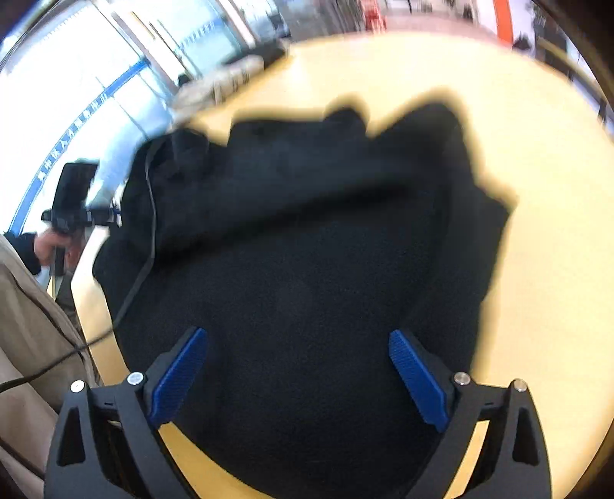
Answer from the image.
Need to know the nearer one: point [149, 391] or point [171, 359]. Answer: point [149, 391]
Need to know the nearer one: point [380, 78] or point [126, 139]. Answer: point [380, 78]
Need to know the nearer one: point [429, 88] or point [109, 189]. Answer: point [429, 88]
For this image, determine the depth of point [462, 108]. Answer in mm. Answer: 248 millimeters
